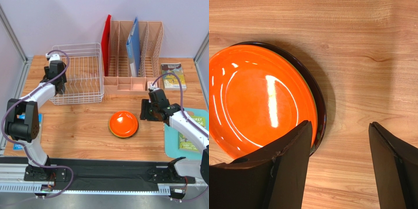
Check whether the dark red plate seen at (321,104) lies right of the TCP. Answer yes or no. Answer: No
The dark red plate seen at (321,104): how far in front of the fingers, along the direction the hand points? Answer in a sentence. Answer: In the pointing direction, the distance still to close between the jaws and the dark red plate seen at (321,104) is 4.7 cm.
